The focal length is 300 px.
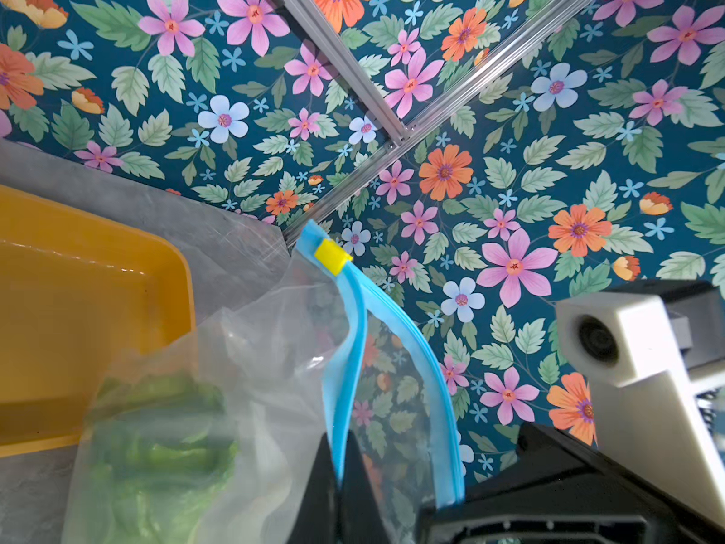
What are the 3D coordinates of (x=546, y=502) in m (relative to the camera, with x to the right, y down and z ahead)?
(0.069, 0.081, 0.117)

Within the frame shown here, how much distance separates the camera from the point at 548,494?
0.392 feet

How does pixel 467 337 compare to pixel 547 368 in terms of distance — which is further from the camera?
pixel 467 337

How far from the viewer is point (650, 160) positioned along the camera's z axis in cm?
51.3

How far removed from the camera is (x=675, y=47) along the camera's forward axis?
1.673 ft

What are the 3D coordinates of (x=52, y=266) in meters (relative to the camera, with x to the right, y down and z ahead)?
(-0.387, -0.006, 0.353)

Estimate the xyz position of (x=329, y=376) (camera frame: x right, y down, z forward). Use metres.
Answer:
(-0.009, 0.027, 0.082)

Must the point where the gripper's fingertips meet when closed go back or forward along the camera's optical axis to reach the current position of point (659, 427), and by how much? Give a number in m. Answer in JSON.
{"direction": "forward", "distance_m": 0.026}

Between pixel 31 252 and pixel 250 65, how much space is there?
0.379 meters

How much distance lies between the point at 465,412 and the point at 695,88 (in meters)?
0.616

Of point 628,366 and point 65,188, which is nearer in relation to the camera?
point 628,366

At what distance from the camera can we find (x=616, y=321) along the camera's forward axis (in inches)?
4.69

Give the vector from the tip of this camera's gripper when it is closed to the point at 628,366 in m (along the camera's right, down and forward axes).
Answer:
(0.104, -0.018, 0.023)

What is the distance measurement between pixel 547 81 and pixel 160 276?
0.752 meters

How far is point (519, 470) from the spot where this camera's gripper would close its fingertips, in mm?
85

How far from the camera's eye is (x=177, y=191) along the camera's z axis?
0.598 metres

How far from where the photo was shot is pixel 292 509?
0.208 m

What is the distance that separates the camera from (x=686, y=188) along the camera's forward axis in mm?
489

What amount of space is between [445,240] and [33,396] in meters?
0.665

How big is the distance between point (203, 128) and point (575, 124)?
0.659 metres

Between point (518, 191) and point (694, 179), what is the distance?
230 millimetres

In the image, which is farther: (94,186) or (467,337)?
(467,337)

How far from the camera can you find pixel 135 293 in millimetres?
421

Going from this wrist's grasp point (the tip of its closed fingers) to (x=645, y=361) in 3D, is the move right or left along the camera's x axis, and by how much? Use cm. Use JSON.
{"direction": "right", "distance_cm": 10.8}

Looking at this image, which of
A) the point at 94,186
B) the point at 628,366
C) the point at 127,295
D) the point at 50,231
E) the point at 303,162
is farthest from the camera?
the point at 303,162

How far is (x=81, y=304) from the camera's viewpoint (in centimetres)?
36.1

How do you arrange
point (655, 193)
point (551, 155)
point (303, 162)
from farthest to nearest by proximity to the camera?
point (303, 162) > point (551, 155) > point (655, 193)
